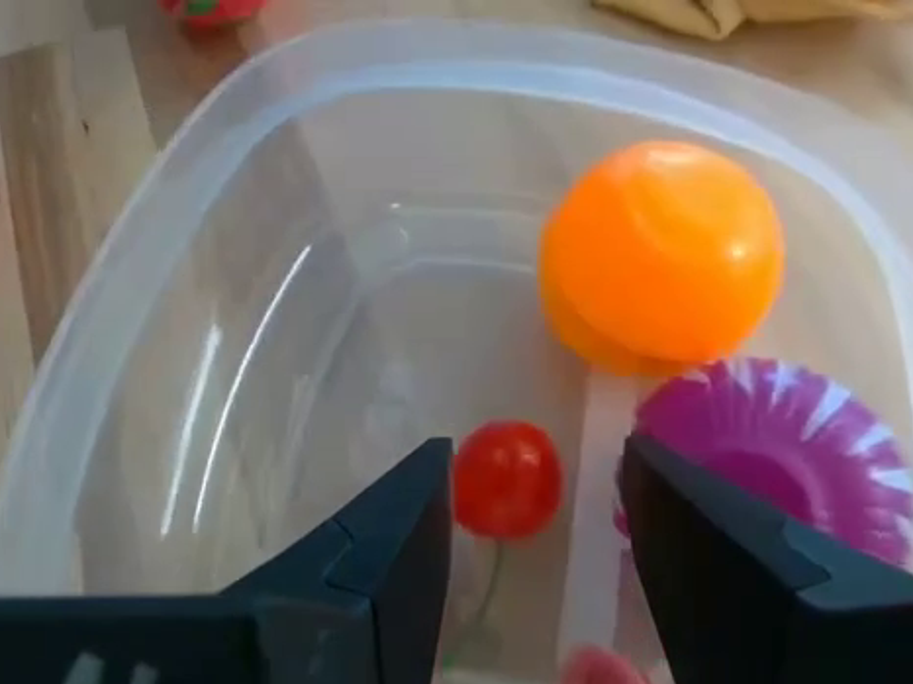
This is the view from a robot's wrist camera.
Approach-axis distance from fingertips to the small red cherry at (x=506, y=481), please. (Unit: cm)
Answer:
1.7 cm ahead.
